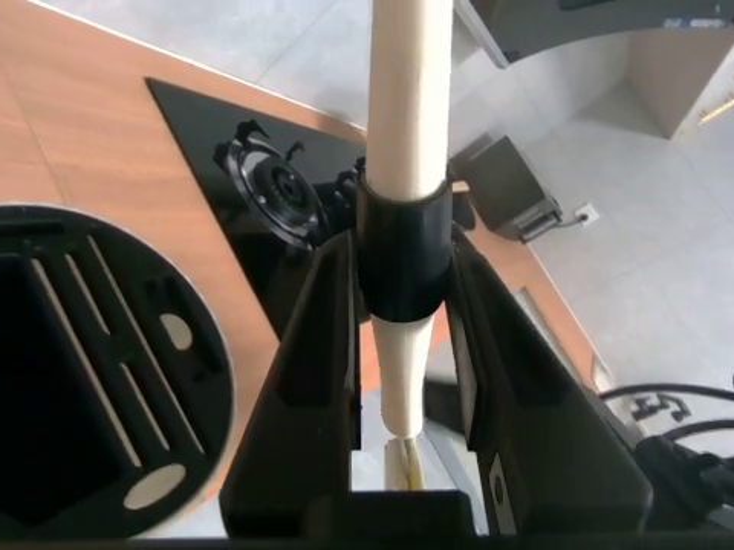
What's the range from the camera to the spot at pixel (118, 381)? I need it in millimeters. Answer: 192 millimeters
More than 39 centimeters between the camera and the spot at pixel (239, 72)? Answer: Yes
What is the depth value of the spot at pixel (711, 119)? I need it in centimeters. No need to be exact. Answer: 146 centimeters
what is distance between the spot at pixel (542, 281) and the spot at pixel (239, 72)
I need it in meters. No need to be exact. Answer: 1.20 meters
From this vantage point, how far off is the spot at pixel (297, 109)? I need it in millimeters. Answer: 830 millimeters
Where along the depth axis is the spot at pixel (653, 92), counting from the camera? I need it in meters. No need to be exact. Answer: 1.39 meters
